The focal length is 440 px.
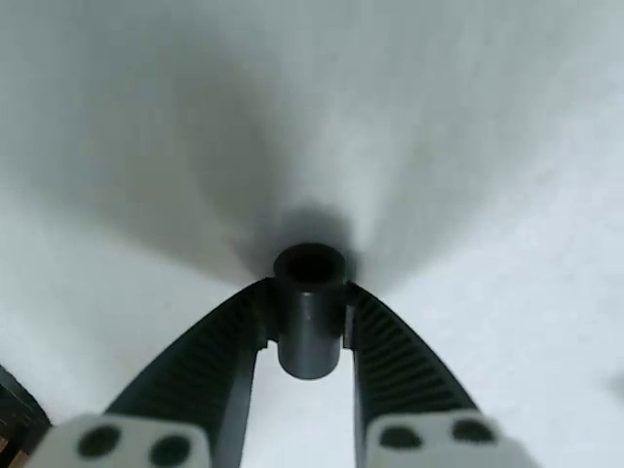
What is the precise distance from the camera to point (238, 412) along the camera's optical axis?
0.310 feet

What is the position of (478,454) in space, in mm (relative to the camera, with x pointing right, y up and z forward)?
(27, -37, 72)

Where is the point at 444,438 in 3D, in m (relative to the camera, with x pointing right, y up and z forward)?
(0.023, -0.036, 0.075)

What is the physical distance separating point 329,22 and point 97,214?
0.274 ft

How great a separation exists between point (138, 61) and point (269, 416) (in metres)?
0.14

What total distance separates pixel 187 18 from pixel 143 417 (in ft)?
0.26

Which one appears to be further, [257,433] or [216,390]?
[257,433]

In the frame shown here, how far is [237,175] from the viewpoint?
0.11m

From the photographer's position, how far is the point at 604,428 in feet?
0.49

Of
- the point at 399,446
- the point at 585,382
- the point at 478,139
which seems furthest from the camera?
the point at 585,382

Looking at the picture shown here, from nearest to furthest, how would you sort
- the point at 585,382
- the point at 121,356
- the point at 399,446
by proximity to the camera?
the point at 399,446, the point at 585,382, the point at 121,356

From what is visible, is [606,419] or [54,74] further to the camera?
[606,419]

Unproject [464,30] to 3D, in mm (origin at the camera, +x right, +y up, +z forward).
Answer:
(29, 37, 83)

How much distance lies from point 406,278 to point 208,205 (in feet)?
0.19

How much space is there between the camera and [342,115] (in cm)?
9.7

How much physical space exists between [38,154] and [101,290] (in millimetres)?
50

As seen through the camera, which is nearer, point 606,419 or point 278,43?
point 278,43

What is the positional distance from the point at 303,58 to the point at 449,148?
3.7cm

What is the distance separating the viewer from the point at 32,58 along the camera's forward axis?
0.10 m

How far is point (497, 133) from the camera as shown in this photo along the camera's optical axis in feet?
0.31

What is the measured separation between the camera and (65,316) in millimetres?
159

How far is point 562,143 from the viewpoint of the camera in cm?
9.2

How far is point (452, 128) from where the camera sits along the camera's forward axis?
3.73 inches
